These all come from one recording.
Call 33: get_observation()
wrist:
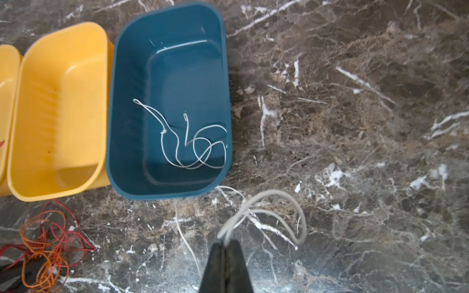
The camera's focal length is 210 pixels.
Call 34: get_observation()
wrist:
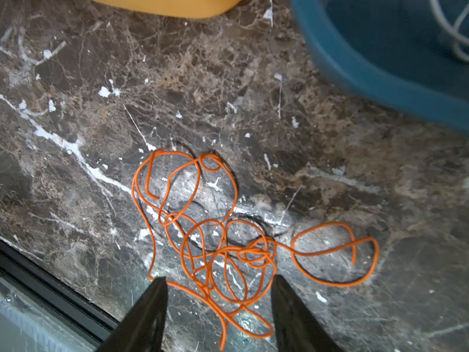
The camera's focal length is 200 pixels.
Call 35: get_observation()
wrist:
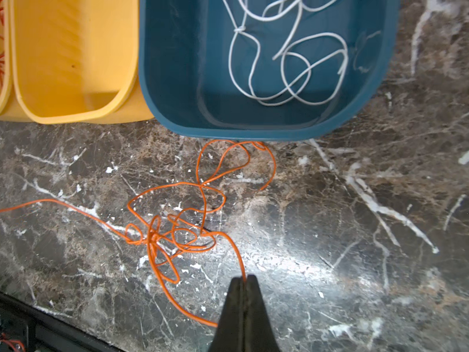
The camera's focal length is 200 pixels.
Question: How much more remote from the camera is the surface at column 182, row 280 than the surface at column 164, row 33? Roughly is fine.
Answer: About 0.07m

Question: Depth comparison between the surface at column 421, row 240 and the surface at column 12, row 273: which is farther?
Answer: The surface at column 12, row 273

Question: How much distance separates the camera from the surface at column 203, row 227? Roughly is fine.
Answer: About 0.21m

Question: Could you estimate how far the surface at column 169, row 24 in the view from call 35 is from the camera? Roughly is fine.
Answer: About 0.17m

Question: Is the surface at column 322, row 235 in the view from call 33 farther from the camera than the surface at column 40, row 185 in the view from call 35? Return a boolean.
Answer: False

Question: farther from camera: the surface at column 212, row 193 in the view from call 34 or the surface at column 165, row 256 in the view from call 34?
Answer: The surface at column 165, row 256 in the view from call 34

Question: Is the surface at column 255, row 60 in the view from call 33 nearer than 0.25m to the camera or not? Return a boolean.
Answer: False

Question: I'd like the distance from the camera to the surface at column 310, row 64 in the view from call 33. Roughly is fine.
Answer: About 0.29m

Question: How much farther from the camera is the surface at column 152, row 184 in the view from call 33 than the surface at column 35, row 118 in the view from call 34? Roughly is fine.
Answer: 0.12m

